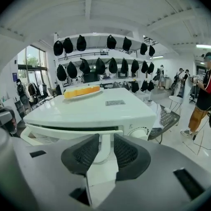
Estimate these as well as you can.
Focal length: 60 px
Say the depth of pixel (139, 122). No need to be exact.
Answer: 11 centimetres
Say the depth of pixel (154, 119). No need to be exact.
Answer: 11 centimetres
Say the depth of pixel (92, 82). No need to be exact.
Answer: 108 centimetres
